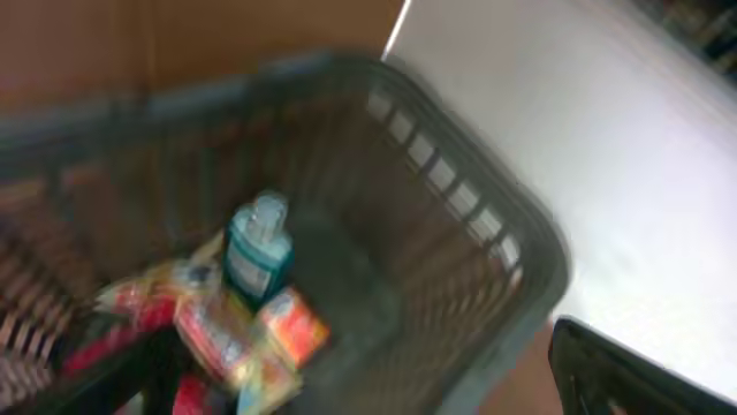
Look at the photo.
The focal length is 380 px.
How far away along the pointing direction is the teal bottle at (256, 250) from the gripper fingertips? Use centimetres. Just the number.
23.1

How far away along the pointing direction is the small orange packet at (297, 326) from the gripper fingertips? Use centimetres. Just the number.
25.5

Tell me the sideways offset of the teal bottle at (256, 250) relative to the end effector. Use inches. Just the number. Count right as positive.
-4.2

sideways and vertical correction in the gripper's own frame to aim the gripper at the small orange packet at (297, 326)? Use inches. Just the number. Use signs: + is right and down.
(-3.3, 9.4)

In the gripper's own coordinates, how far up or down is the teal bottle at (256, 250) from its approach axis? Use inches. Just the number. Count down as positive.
4.8

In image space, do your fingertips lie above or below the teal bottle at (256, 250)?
below

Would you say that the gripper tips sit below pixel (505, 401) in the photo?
no

